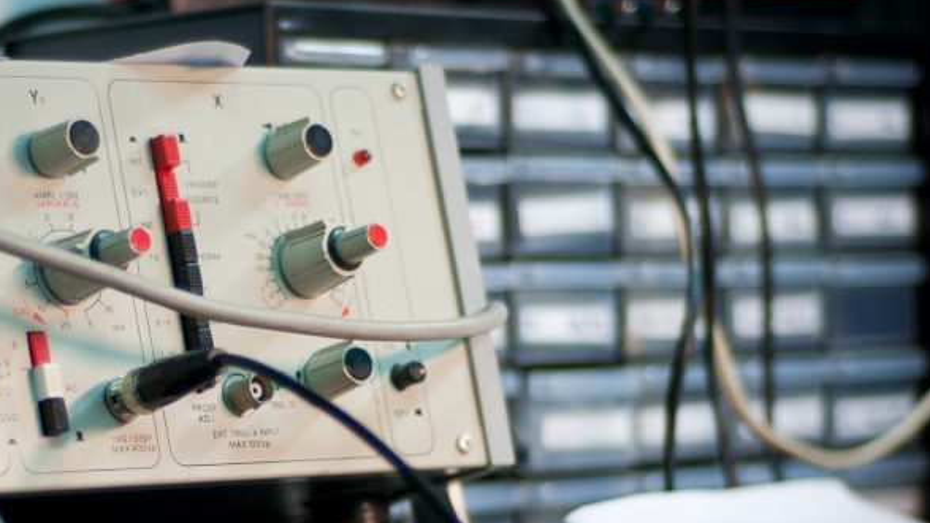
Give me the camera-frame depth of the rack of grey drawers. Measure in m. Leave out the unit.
0.871
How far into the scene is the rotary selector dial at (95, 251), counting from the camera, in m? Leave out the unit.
0.592
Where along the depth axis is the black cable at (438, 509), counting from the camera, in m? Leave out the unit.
0.608
